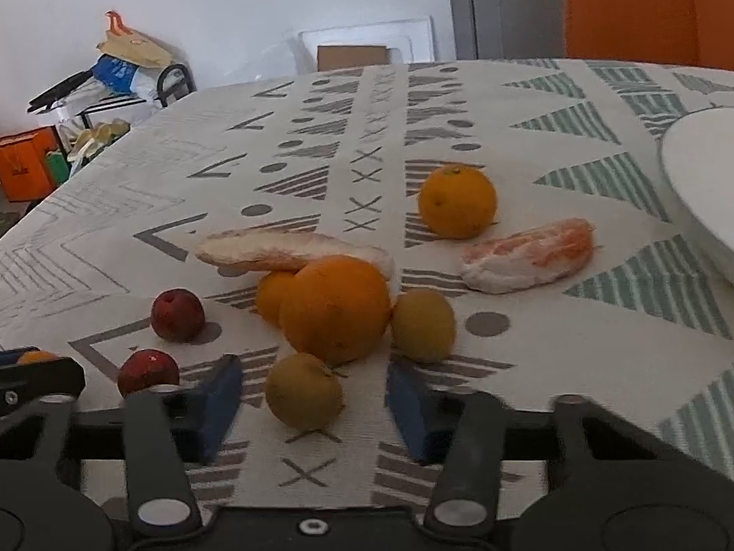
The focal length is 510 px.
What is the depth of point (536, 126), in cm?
31.8
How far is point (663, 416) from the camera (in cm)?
13.8
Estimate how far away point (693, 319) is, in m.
0.165
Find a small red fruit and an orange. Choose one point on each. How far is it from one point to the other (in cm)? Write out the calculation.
Small red fruit: at (176, 317), depth ≈ 21.7 cm
Orange: at (459, 200), depth ≈ 23.0 cm
Difference in the image plane ≈ 13.9 cm
Depth difference = 23.0 − 21.7 = 1.3 cm
Straight-line distance = √(difference in the image plane² + depth difference²) = √(13.9² + 1.3²) = 14.0 cm
